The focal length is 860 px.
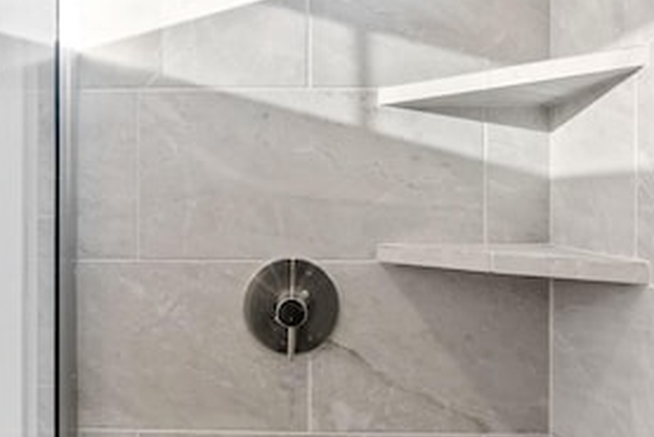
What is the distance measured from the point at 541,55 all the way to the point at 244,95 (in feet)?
1.66

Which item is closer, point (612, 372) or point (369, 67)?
point (612, 372)

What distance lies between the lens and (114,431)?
146 centimetres

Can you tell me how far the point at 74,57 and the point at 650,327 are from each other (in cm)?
98

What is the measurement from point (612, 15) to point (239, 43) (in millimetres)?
596

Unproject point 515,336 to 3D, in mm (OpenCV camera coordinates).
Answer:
(314, 195, 1447)

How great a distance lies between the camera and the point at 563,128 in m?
1.37

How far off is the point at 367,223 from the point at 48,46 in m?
0.59

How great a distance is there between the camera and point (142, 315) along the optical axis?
4.75ft

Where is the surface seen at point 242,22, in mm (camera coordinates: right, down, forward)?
(-143, -330, 1421)

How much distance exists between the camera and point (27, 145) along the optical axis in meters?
1.26

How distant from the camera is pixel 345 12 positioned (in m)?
1.42

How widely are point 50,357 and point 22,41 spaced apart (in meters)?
0.50

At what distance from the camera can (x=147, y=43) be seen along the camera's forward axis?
1.43 meters

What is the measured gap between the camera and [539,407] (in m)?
1.45

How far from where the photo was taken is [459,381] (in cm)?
145

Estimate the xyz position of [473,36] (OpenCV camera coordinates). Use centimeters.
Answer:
(25, -31, 143)

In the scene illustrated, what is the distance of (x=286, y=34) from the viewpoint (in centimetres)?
142

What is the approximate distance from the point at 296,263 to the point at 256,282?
0.24ft
